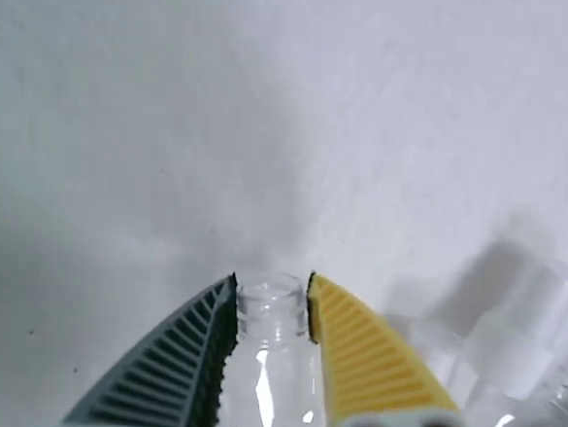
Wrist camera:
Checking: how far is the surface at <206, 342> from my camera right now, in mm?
about 99 mm
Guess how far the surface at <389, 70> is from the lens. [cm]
about 13.0 cm
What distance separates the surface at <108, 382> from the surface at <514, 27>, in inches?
about 5.5 in
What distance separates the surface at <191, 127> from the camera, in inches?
about 5.1 in
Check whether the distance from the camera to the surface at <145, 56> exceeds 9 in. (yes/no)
no
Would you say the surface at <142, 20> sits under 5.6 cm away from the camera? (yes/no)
no
